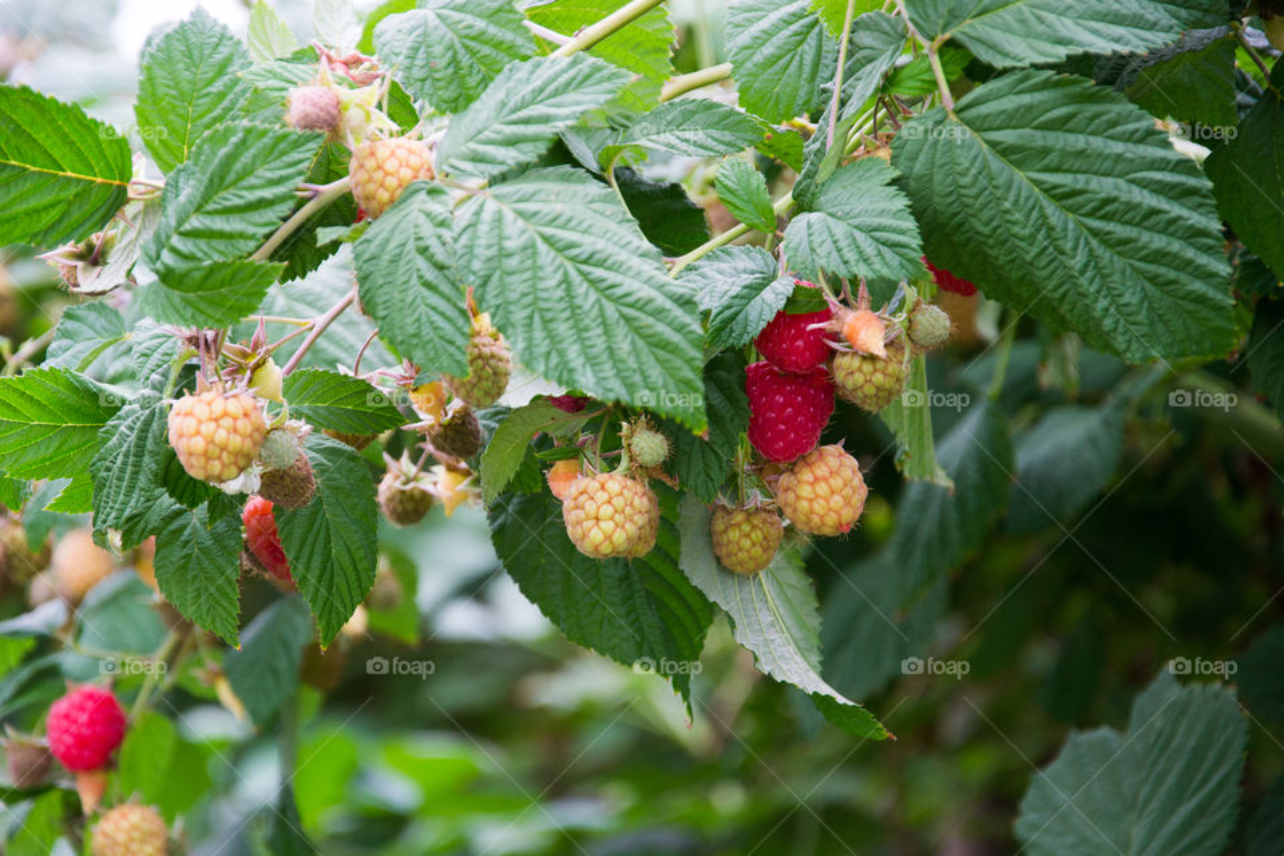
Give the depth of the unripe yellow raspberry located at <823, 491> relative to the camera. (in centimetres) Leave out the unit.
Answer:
36.0
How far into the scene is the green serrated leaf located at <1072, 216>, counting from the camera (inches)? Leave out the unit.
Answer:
14.1
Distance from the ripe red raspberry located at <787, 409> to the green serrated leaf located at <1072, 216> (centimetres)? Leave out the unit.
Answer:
7.5
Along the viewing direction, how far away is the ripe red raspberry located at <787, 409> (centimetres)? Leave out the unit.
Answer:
36.3
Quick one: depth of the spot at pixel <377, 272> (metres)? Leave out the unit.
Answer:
0.327
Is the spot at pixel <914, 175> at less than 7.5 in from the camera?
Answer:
no
